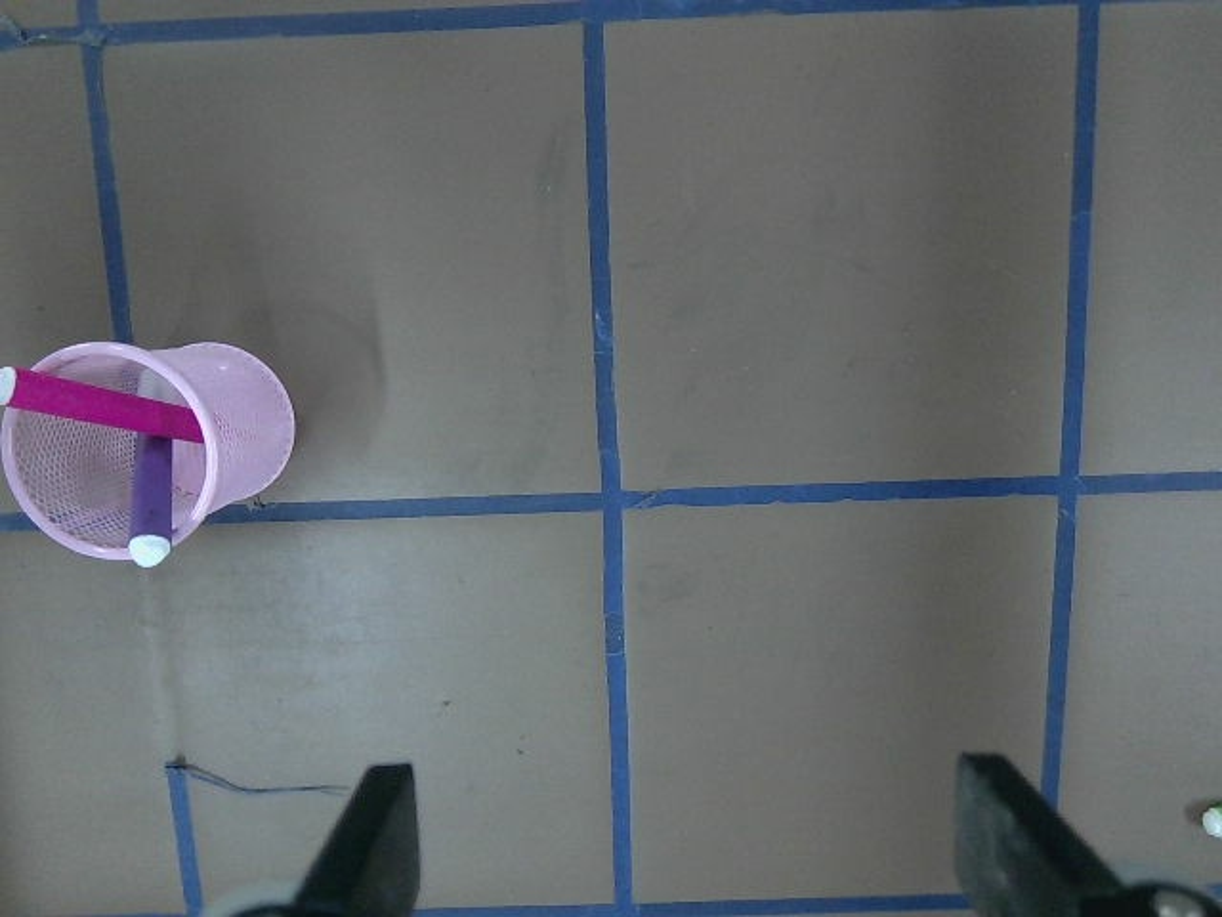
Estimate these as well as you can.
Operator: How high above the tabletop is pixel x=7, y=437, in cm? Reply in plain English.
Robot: Its height is 9.8 cm.
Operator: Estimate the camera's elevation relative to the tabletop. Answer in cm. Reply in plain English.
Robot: It's 45.3 cm up.
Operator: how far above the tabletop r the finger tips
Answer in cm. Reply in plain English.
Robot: I'd estimate 30.5 cm.
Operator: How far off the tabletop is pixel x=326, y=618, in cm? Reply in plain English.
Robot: Its height is 0.0 cm.
